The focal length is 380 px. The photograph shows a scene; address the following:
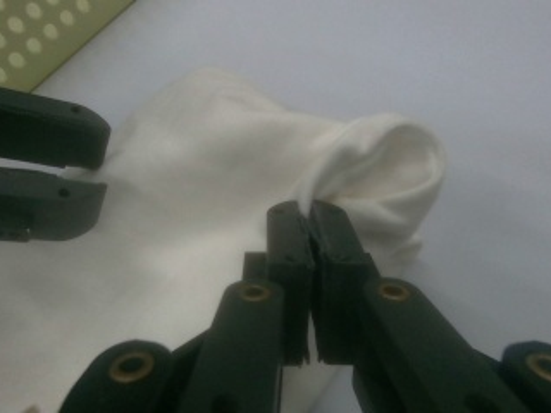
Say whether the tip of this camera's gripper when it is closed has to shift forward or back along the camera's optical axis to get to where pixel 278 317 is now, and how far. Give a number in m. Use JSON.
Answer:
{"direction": "back", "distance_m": 0.050}

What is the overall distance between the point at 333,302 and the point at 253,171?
0.160 feet

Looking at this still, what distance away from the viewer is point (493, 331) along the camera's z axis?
0.428ft

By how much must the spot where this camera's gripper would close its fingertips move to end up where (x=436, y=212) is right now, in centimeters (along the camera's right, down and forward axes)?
(5.9, -0.4, 4.3)

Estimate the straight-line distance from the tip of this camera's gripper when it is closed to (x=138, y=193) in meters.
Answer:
0.057

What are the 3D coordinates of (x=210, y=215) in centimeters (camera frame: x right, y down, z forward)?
(-2.0, 0.3, 11.5)

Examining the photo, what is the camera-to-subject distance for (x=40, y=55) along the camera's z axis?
253 millimetres

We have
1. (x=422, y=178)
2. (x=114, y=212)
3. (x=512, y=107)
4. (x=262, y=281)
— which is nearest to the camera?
(x=262, y=281)

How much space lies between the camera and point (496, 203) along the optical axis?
0.152 metres

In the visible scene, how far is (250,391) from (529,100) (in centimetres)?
18.7

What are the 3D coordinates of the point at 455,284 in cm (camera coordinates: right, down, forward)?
(6.7, 2.9, 14.0)

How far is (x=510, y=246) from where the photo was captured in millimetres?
143

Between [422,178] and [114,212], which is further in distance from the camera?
[114,212]

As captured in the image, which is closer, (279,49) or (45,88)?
(279,49)

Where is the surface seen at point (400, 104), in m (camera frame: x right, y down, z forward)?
(0.062, -0.051, 0.187)

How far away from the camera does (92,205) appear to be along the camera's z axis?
4.33 inches

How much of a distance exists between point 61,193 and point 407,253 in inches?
4.62

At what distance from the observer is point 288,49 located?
0.224m

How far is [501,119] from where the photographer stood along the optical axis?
0.171 meters

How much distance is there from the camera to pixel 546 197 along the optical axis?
5.89 inches

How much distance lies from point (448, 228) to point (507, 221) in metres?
0.022

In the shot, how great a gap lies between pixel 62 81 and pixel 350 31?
0.197 m

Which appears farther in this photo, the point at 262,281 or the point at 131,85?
the point at 131,85

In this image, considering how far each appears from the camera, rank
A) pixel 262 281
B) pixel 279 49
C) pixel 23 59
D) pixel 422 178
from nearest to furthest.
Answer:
pixel 262 281, pixel 422 178, pixel 279 49, pixel 23 59

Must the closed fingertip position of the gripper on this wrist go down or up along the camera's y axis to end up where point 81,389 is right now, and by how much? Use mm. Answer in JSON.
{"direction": "down", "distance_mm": 18}

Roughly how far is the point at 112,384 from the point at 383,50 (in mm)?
208

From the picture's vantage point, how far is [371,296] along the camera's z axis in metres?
0.070
